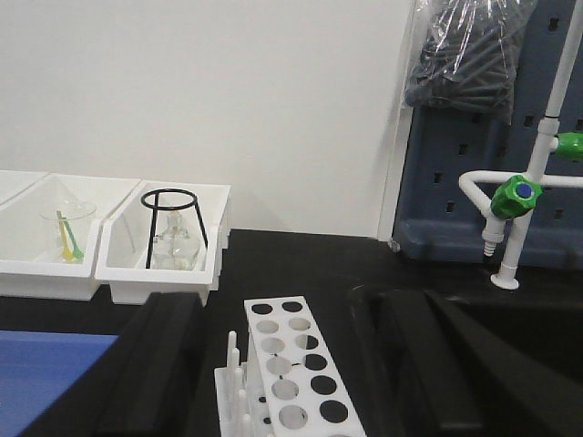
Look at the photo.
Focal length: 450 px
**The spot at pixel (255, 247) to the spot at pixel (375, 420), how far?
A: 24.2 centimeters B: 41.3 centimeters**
B: 41.3 centimeters

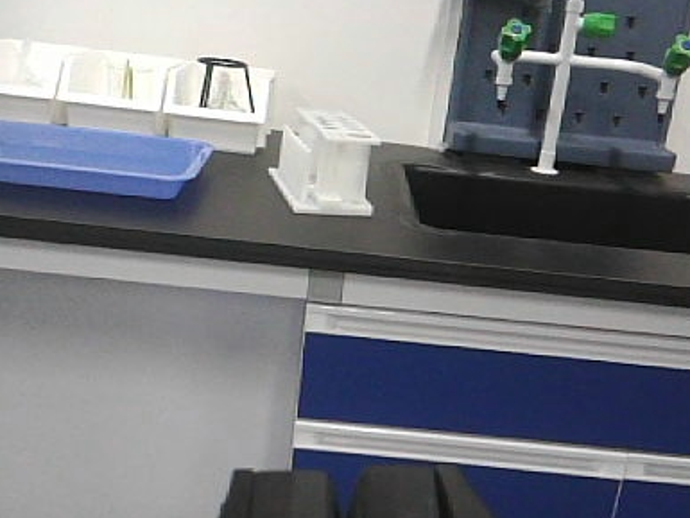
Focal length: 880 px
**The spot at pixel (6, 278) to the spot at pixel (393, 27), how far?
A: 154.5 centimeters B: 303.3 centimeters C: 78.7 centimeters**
C: 78.7 centimeters

